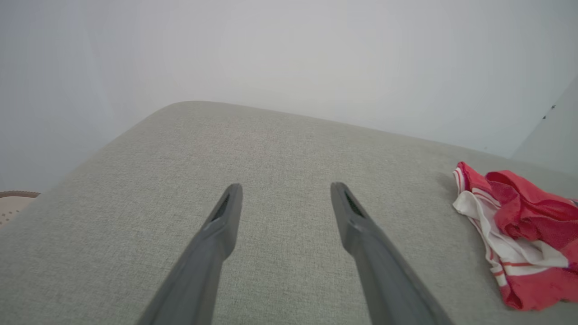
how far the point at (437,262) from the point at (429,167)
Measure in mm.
162 millimeters.
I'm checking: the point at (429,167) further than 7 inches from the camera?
Yes.
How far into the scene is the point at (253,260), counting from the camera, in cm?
20.5 centimeters.
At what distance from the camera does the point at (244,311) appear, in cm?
17.7 centimeters.
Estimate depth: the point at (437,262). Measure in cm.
21.0 centimeters.
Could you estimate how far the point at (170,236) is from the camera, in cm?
21.5 centimeters.
